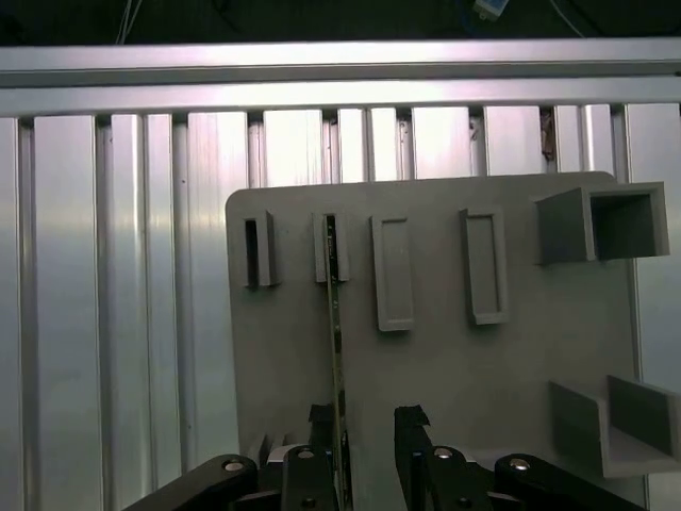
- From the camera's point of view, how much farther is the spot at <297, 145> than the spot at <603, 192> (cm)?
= 4.2
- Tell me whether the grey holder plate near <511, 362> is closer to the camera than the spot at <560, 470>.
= no
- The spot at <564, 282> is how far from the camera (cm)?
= 21.9
